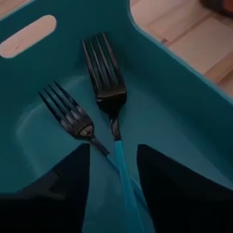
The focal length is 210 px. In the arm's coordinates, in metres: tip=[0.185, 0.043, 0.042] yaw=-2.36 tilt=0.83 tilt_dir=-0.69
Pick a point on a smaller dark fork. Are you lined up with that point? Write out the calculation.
Smaller dark fork: at (70, 116)
Where the gripper would land if lowered vertically: (117, 166)
Gap right in the image ≈ -0.038 m
Gap up in the image ≈ 0.047 m
Image right, in the arm's axes = (cos(yaw), sin(yaw)) = (cos(-2.36), sin(-2.36)) = (-0.710, -0.704)
Image up, in the arm's axes = (-sin(yaw), cos(yaw)) = (0.704, -0.710)
Move = gap right * image right + gap up * image up = -0.038 * (-0.710, -0.704) + 0.047 * (0.704, -0.710) = (0.060, -0.007) m
New position = tip + move = (0.185, 0.043) + (0.060, -0.007) = (0.245, 0.036) m
Distance to move = sqrt(0.060^2 + (-0.007)^2) = 0.060 m
Lined up (within 0.02 m)? 0.060 >= 0.02, so no
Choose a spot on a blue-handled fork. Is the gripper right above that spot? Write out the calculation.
Blue-handled fork: at (108, 97)
Where the gripper would land if lowered vertically: (117, 166)
Gap right in the image ≈ -0.004 m
Gap up in the image ≈ 0.052 m
Image right, in the arm's axes = (cos(yaw), sin(yaw)) = (cos(-2.36), sin(-2.36)) = (-0.710, -0.704)
Image up, in the arm's axes = (-sin(yaw), cos(yaw)) = (0.704, -0.710)
Move = gap right * image right + gap up * image up = -0.004 * (-0.710, -0.704) + 0.052 * (0.704, -0.710) = (0.039, -0.034) m
New position = tip + move = (0.185, 0.043) + (0.039, -0.034) = (0.224, 0.009) m
Distance to move = sqrt(0.039^2 + (-0.034)^2) = 0.052 m
Lined up (within 0.02 m)? 0.052 >= 0.02, so no
